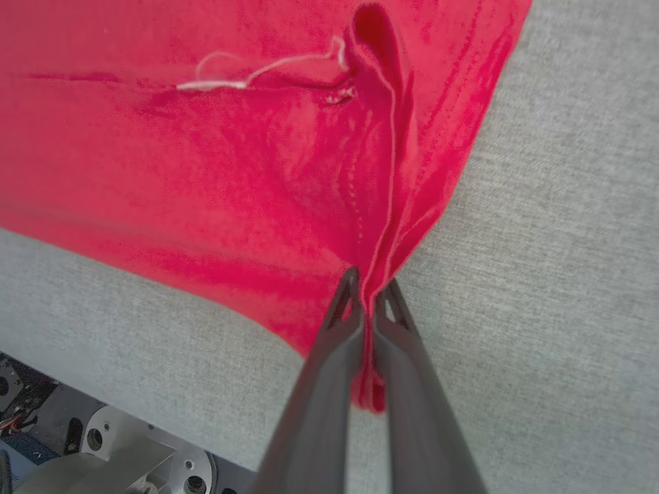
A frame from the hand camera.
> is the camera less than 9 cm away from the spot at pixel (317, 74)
no
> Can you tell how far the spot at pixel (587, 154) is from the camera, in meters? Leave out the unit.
0.107
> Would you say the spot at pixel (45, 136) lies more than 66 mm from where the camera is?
yes
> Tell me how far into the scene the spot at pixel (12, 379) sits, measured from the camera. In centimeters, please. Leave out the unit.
42.8
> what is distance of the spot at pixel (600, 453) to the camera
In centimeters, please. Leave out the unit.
11.4
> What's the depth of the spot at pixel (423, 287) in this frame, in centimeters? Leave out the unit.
12.5
